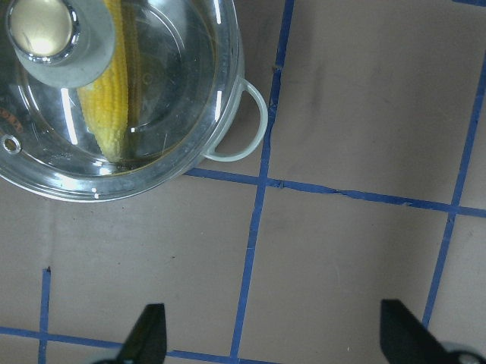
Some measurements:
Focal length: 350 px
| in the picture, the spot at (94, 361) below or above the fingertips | below |
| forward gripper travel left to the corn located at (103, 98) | 17cm |
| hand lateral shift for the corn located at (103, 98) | 14cm left |
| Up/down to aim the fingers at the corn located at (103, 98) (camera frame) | up |
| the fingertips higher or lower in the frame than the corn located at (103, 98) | lower |
